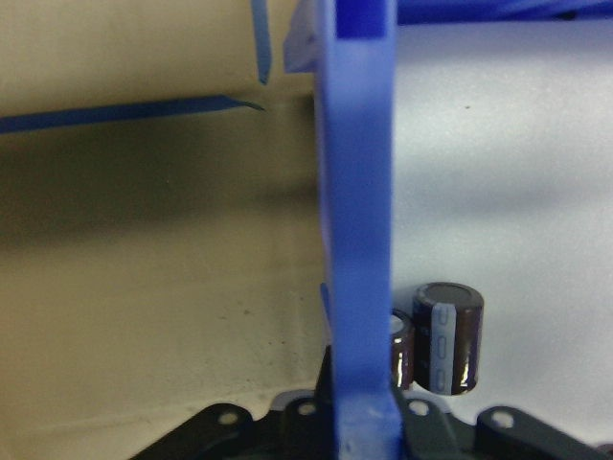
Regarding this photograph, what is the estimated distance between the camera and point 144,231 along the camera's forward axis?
309 millimetres

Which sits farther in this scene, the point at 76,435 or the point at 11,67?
the point at 76,435

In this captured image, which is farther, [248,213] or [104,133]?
[248,213]

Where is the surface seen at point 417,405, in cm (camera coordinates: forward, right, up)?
(11.4, 2.7, -4.5)

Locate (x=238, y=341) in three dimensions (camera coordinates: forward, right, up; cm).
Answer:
(34.9, -5.6, -8.8)

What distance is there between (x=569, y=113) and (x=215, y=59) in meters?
0.25

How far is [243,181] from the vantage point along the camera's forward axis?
0.31 meters

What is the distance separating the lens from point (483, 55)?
301 millimetres

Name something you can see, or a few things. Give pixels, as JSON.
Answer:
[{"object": "blue wall", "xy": [358, 240]}]

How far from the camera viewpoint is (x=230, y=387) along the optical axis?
1.186 feet

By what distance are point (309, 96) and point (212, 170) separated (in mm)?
83

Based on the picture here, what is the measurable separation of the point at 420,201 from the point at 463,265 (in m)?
0.07

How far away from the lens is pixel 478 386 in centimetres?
39.0

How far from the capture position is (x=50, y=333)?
323 millimetres

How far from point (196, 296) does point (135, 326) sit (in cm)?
5.1

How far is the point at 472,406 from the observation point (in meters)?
0.40

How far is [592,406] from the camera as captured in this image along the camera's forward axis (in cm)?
42.2
